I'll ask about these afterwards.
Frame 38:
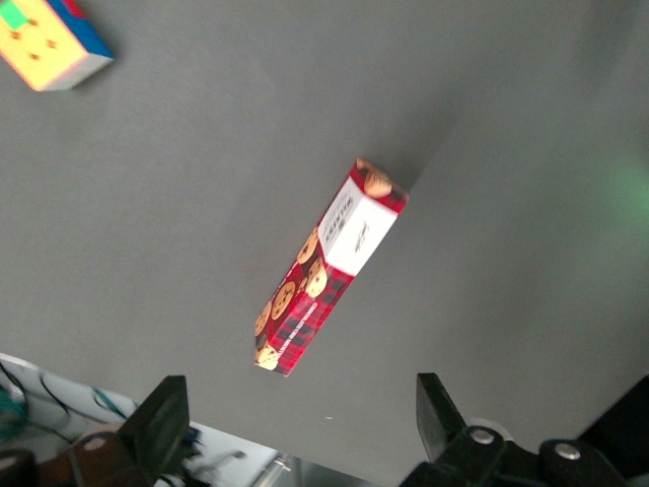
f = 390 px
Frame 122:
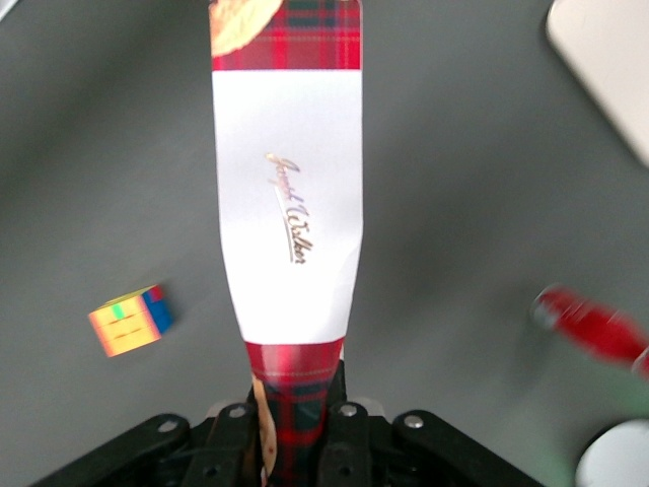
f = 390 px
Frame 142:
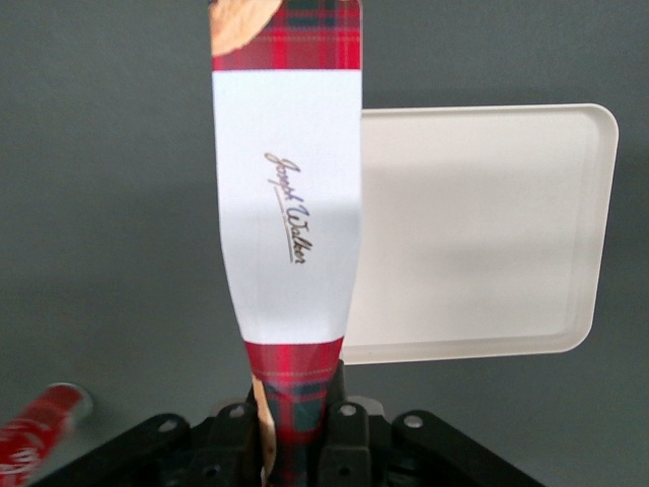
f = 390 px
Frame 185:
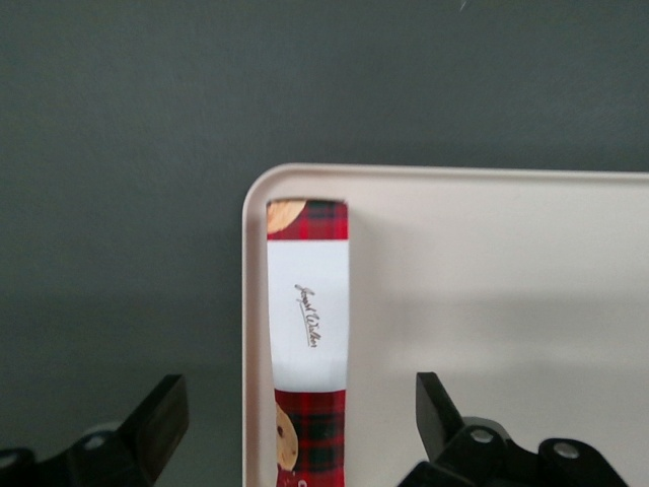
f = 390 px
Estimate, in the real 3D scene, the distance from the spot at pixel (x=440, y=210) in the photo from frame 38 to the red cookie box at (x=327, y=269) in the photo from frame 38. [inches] about 6.6 inches
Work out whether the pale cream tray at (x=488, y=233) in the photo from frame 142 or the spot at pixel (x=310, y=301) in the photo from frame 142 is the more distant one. the pale cream tray at (x=488, y=233) in the photo from frame 142
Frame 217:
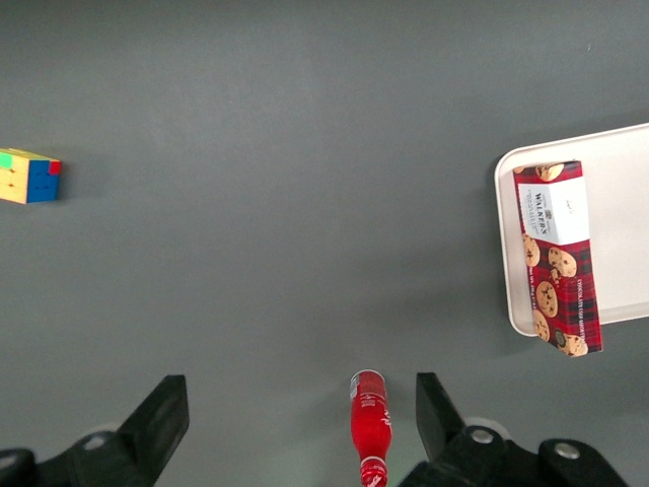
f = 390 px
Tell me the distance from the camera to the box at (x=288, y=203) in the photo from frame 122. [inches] about 4.5 inches
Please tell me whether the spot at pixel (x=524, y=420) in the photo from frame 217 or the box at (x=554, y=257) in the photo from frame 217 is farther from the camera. the spot at pixel (x=524, y=420) in the photo from frame 217
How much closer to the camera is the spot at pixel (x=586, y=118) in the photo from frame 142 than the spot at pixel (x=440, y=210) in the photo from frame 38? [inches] 3.6 inches
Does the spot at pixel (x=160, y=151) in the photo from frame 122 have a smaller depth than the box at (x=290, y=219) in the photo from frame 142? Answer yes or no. no
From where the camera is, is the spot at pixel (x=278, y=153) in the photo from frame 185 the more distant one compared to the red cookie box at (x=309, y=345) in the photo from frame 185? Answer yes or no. yes
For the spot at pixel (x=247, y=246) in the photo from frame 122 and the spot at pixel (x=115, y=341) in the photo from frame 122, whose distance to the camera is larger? the spot at pixel (x=115, y=341) in the photo from frame 122
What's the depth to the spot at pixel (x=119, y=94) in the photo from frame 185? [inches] about 9.9 inches
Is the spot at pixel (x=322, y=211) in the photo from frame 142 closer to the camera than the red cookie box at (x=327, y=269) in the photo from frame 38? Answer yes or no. yes
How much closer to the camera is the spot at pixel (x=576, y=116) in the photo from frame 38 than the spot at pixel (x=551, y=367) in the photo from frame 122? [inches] 4.9 inches
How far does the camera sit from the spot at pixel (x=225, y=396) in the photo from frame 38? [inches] about 21.8 inches
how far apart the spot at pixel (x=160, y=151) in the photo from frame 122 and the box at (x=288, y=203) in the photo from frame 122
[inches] about 16.7 inches
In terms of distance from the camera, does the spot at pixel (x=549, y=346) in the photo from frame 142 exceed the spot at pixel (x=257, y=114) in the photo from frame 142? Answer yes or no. yes
